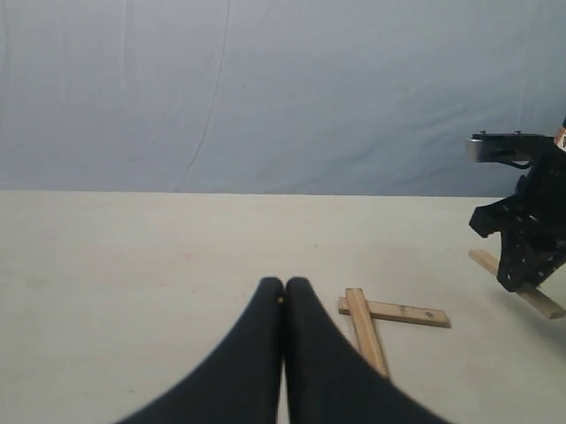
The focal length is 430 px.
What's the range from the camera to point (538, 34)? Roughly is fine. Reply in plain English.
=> It's roughly 81 cm from the lens.
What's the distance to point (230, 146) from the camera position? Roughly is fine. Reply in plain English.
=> About 80 cm from the camera.
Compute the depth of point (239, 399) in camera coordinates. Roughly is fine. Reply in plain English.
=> Its depth is about 6 cm.
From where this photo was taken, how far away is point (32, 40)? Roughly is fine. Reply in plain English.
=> About 69 cm.
